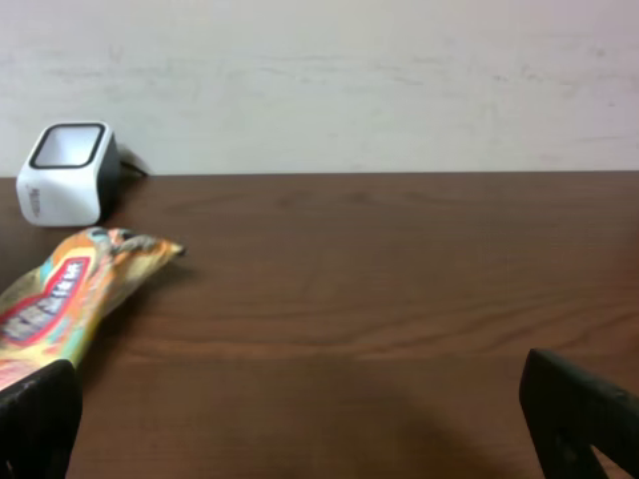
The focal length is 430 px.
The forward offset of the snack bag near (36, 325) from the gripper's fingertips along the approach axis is 174 mm.
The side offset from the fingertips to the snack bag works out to 179 mm left.
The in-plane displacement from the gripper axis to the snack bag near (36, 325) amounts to 179 mm left and 109 mm down.
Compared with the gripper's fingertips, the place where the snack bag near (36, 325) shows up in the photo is higher.
